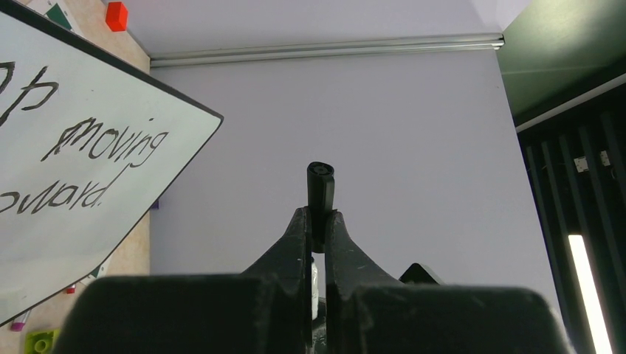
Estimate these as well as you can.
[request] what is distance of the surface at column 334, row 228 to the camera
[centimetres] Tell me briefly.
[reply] The distance from the camera to the surface at column 334, row 228 is 11.4 centimetres.
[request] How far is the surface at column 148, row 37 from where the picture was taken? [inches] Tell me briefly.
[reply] The surface at column 148, row 37 lies at roughly 29.2 inches from the camera.
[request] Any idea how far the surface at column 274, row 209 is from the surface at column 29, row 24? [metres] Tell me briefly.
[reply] Straight-line distance, the surface at column 274, row 209 to the surface at column 29, row 24: 0.668 metres.
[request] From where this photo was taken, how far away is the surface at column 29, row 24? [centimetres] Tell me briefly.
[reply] The depth of the surface at column 29, row 24 is 12.6 centimetres.
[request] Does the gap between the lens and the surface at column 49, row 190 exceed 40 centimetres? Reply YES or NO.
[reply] NO
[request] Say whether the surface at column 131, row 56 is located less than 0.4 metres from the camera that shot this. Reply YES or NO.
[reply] NO
